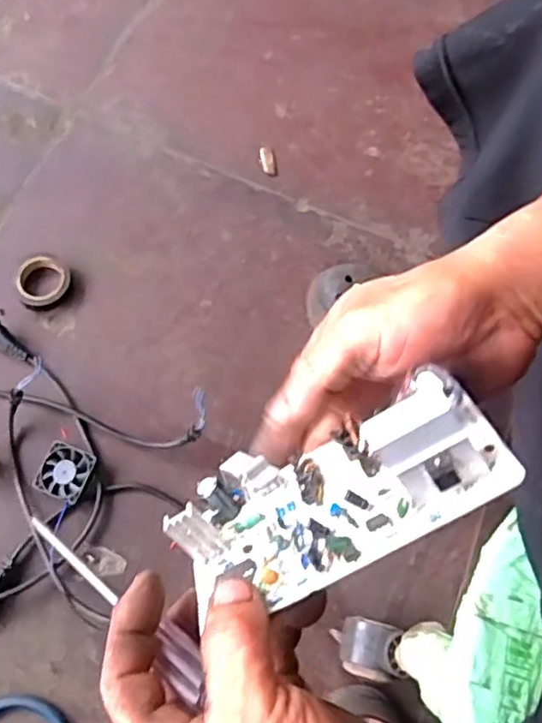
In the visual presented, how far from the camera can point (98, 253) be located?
0.712 meters

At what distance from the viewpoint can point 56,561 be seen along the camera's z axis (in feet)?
1.945

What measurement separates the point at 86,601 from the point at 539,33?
553 millimetres

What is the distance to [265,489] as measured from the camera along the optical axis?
0.310m

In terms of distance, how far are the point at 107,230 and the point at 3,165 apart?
0.495 feet

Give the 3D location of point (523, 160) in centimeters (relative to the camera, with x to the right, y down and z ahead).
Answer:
(14.7, -12.0, 38.8)

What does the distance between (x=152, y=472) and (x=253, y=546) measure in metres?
0.366

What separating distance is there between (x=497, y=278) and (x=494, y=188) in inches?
6.18

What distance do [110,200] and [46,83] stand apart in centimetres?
18.8

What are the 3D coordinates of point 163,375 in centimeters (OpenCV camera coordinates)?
(-11.5, 1.2, 67.2)

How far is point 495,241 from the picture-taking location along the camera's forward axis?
0.285m

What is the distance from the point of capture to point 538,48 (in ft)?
1.196

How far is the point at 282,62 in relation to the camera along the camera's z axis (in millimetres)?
816

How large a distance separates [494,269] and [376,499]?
0.107 m

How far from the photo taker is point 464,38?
1.237 ft

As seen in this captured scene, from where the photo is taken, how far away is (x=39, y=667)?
1.911ft

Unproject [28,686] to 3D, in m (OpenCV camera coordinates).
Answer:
(-0.218, 0.287, 0.577)

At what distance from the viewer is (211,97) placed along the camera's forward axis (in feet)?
2.596
